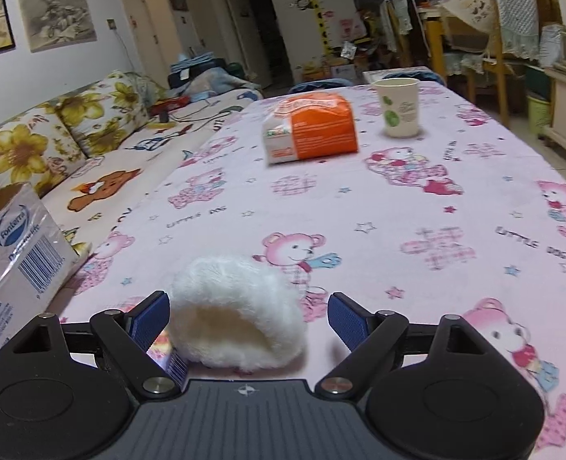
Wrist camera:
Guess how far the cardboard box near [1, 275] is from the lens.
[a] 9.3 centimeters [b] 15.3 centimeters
[b]
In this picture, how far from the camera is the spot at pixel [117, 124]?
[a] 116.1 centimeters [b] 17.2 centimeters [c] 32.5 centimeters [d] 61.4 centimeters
[a]
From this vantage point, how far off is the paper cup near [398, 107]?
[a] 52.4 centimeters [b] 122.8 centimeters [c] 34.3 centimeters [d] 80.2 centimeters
[c]
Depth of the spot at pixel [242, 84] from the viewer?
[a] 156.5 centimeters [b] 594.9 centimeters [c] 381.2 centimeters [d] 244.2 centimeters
[a]
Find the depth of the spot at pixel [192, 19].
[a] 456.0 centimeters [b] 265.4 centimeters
[b]
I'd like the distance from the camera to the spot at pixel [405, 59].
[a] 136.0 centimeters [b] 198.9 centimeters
[b]
